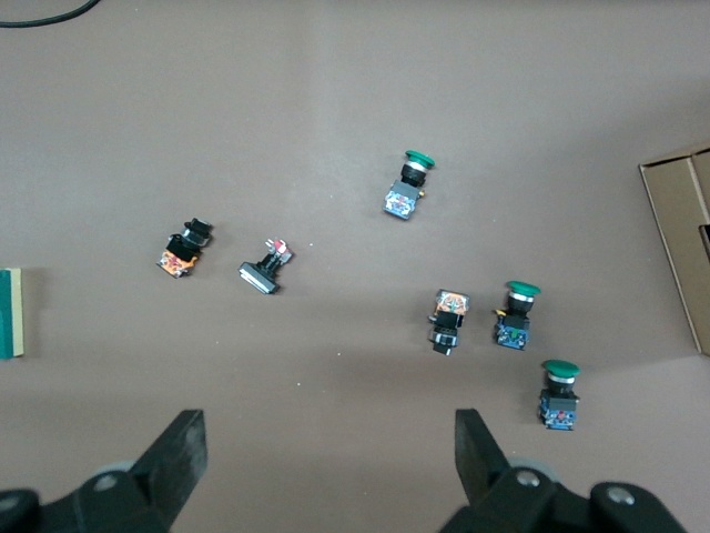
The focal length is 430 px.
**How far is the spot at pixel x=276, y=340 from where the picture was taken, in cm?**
approx. 56.1 cm

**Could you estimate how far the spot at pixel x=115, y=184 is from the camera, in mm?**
approx. 566 mm

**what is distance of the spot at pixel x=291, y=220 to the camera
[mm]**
approx. 549 mm

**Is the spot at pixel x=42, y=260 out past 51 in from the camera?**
no

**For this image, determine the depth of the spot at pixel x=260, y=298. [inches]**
approx. 22.0 in

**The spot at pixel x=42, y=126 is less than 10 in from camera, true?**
no

